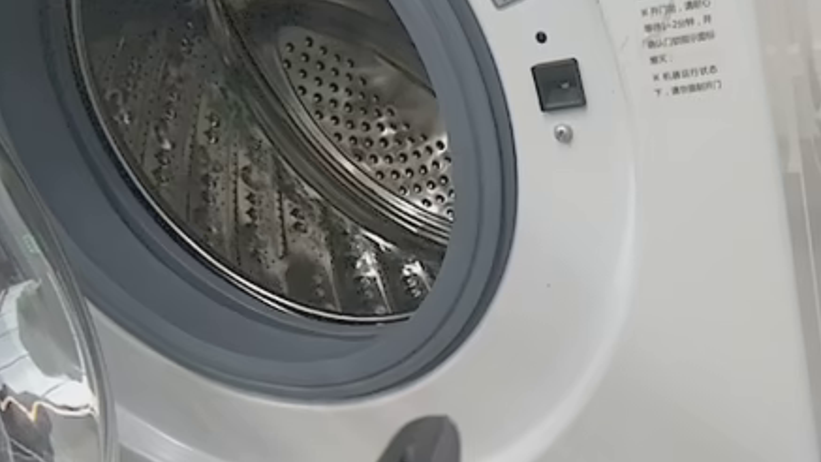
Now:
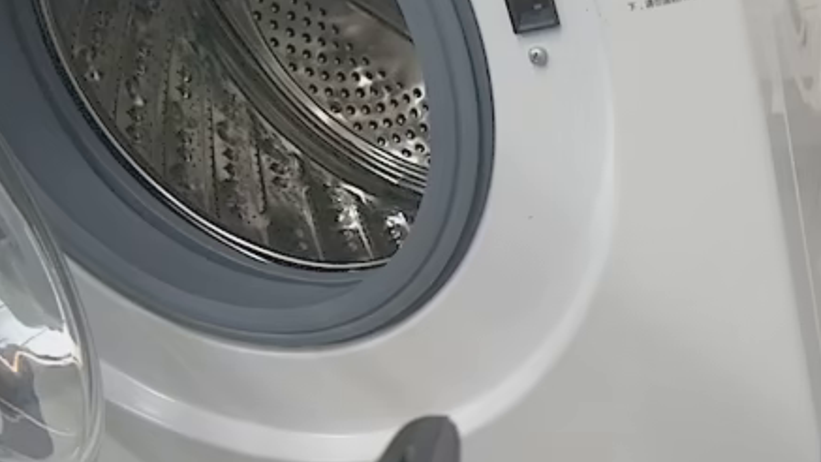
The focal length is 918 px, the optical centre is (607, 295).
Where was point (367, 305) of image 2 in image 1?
[384, 361]
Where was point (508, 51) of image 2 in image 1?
[534, 126]
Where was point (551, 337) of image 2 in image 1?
[563, 403]
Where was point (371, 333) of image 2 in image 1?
[387, 389]
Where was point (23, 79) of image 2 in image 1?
[56, 126]
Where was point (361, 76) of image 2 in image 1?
[385, 126]
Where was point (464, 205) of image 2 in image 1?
[485, 268]
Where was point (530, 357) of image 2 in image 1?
[541, 422]
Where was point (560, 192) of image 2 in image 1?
[579, 263]
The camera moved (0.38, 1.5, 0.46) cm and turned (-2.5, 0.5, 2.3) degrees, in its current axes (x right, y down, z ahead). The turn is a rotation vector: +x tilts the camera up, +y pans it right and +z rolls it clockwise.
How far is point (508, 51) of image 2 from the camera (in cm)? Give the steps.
Match in image 1: (534, 126)
Lens distortion: small
Corrected for the turn = (534, 126) rotated by (2.5, -0.5, -2.3) degrees = (518, 87)
Shift in y = 87 - 51 = 36 px
Pixels from centre = 87 - 295 = -208 px
Depth = (focal length * move down - pixels from centre * move ahead) / shift = (918 * 1.5 - (-208) * 0.46) / 36 = (1377 - (-95.68)) / 36 = 1472.68 / 36 = 40.9 cm
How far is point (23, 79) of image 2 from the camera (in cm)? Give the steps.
Match in image 1: (56, 126)
Lens distortion: too large to triangulate
Depth by eye ≈ 50.9 cm
